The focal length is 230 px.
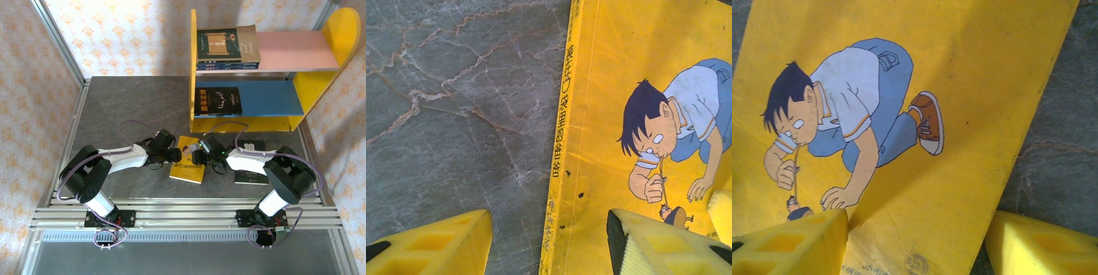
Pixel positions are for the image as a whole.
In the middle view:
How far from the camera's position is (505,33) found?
9.6 centimetres

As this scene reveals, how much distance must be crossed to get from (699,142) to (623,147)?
0.05 m

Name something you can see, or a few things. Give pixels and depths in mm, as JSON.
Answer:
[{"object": "yellow book", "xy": [640, 68], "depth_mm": 106}]

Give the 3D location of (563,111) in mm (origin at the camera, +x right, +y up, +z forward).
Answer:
(8, 12, 99)

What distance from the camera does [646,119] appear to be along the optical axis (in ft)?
0.36

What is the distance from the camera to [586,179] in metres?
0.10

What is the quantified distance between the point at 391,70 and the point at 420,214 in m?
0.06

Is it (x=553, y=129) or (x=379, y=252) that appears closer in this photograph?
(x=379, y=252)

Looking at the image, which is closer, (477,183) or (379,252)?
(379,252)

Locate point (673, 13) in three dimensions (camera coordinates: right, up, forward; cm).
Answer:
(6.3, 6.1, 10.9)

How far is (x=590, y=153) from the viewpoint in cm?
10.0

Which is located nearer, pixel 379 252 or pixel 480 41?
pixel 379 252

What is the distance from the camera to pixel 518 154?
10.1 centimetres

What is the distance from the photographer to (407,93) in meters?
0.09

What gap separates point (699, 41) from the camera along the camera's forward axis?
115 mm

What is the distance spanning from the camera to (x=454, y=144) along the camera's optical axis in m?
0.09

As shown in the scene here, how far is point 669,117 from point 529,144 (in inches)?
2.83

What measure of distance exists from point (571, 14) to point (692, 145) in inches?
3.57
